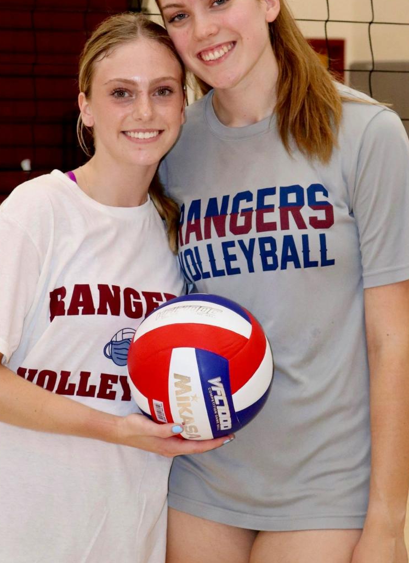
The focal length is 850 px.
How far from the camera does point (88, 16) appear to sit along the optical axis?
318 inches

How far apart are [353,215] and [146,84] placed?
458 millimetres

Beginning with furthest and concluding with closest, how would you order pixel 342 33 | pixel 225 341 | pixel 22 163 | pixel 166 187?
1. pixel 342 33
2. pixel 22 163
3. pixel 166 187
4. pixel 225 341

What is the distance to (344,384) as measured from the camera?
5.16 ft

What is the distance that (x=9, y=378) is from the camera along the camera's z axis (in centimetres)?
148

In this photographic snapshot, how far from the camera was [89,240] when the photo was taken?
157 cm

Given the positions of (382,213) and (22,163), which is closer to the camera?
(382,213)

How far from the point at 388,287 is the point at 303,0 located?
25.0ft

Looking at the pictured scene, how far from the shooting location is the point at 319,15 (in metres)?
8.75

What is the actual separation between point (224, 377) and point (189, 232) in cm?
33

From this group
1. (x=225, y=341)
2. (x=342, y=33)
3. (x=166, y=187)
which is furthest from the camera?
(x=342, y=33)

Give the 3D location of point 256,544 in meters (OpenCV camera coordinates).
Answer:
(0.10, 0.49, 1.63)

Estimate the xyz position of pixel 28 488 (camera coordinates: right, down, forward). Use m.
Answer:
(-0.32, 0.37, 1.55)

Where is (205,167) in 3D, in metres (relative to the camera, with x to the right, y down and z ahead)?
(0.00, -0.23, 1.68)

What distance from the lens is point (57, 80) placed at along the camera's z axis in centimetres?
792

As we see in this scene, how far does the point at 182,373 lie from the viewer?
1456 millimetres

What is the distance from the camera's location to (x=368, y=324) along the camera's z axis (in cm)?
155

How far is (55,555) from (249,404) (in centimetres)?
45

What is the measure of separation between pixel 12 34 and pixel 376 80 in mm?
3764

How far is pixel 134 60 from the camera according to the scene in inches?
62.6

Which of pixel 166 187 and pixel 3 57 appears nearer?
pixel 166 187

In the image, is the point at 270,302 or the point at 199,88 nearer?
the point at 270,302

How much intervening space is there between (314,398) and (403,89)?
7.60 m
